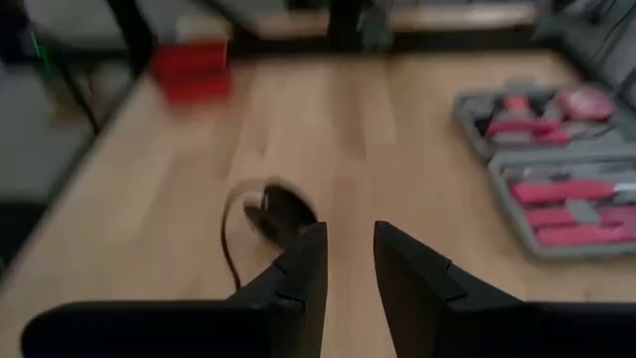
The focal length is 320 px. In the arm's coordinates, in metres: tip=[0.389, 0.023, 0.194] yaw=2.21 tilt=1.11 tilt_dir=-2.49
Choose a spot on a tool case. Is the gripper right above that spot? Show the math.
Tool case: at (563, 189)
Going straight down, the gripper lands: below the image
Offset right in the image: about 0.242 m
Offset up in the image: about 0.165 m
Image right, in the arm's axes = (cos(yaw), sin(yaw)) = (cos(2.21), sin(2.21)) = (-0.597, 0.803)
Image up, in the arm's axes = (-sin(yaw), cos(yaw)) = (-0.803, -0.597)
Move = offset right * image right + offset up * image up = 0.242 * (-0.597, 0.803) + 0.165 * (-0.803, -0.597) = (-0.277, 0.096) m
Target = tip + move = (0.389, 0.023) + (-0.277, 0.096) = (0.112, 0.119) m
Distance to move = sqrt((-0.277)^2 + 0.096^2) = 0.293 m
Lined up (within 0.02 m)? 0.293 >= 0.02, so no
